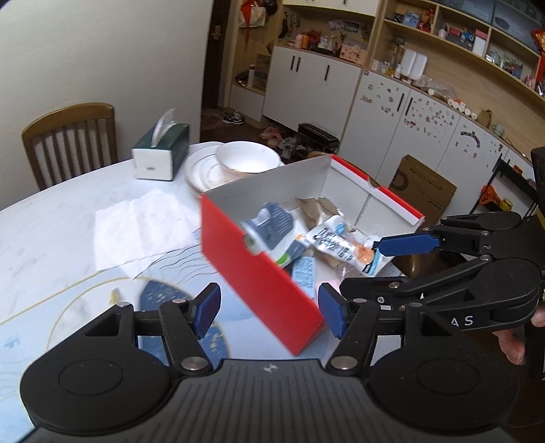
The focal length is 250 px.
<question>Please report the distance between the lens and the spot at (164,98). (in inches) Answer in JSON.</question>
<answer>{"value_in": 41.5}</answer>
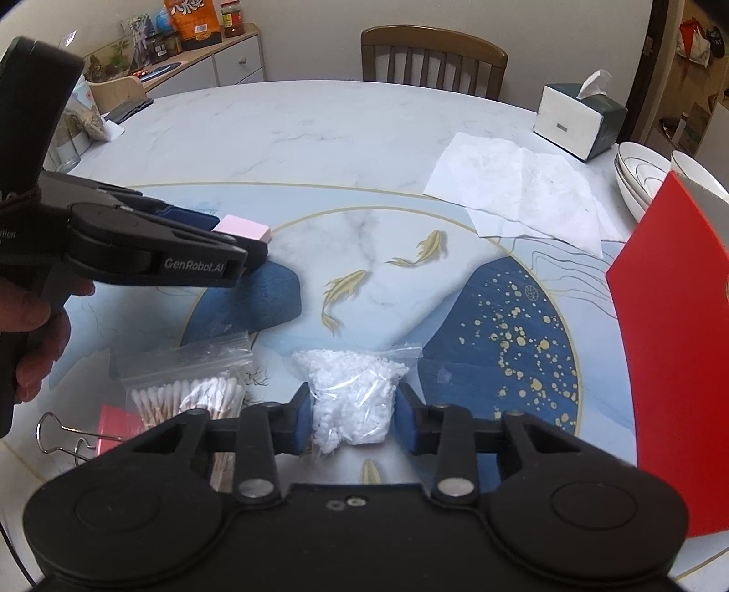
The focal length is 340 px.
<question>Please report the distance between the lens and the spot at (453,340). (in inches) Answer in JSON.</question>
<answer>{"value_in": 7.5}</answer>
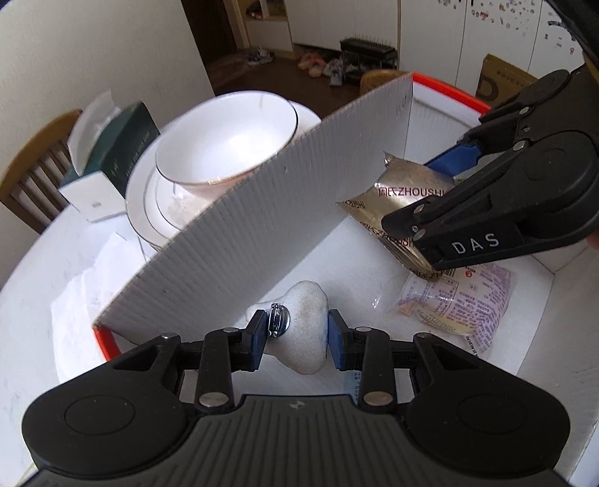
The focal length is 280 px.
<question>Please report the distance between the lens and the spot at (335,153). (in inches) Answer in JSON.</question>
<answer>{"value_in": 6.9}</answer>
